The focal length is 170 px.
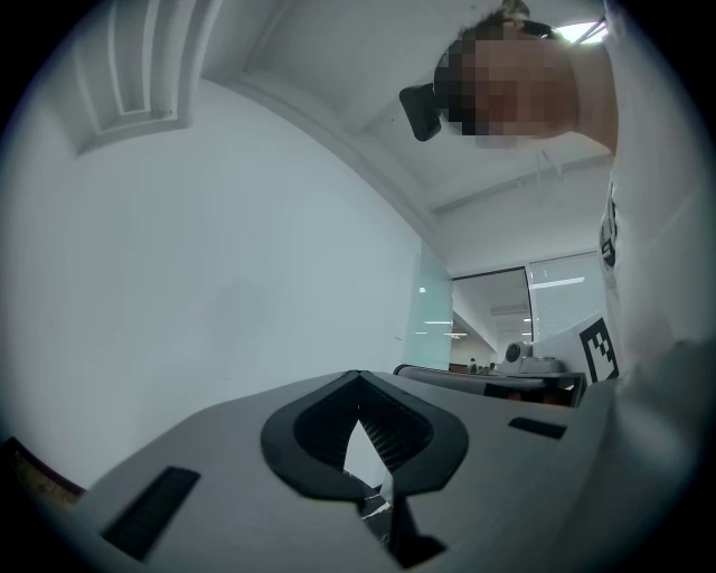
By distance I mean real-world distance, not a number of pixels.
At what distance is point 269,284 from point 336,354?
0.51 metres

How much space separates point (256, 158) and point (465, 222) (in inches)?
100.05

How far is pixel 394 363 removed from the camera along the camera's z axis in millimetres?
1170

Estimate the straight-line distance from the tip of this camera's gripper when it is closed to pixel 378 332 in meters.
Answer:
1.05

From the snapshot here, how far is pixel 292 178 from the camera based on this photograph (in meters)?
0.86

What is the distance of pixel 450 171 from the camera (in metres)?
1.83

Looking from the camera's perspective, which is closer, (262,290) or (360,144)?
(262,290)

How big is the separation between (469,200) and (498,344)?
17.015 ft

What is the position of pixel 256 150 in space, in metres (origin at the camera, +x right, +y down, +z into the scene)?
(-0.576, -0.776, 0.717)

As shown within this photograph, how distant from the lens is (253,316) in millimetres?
655

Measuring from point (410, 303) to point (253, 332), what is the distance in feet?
3.87

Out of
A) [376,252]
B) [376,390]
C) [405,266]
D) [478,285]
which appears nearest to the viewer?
[376,390]

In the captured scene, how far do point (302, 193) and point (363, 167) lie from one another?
42.01 inches

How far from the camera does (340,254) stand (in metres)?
1.01

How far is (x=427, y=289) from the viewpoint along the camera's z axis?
5.098 ft

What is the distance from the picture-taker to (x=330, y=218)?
3.290 ft

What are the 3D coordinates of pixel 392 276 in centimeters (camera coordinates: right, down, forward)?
(26.8, -7.6, 130.8)

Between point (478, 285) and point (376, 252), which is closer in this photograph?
point (376, 252)

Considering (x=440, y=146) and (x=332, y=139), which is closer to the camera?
(x=332, y=139)

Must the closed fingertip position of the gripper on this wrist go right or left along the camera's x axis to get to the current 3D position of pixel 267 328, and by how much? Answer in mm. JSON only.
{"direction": "left", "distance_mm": 409}

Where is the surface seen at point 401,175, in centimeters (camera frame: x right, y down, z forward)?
(56.4, -146.6, 194.2)

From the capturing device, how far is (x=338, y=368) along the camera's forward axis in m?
0.88

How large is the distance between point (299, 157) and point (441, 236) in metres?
2.18

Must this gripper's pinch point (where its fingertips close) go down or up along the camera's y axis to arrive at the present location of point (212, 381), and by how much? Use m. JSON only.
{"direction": "down", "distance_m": 0.321}

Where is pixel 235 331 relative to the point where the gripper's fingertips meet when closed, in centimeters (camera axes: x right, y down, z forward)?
(-51.5, 13.4, 48.6)

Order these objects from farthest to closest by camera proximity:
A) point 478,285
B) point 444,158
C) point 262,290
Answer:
point 478,285, point 444,158, point 262,290

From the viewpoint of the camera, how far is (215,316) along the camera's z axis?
0.55m
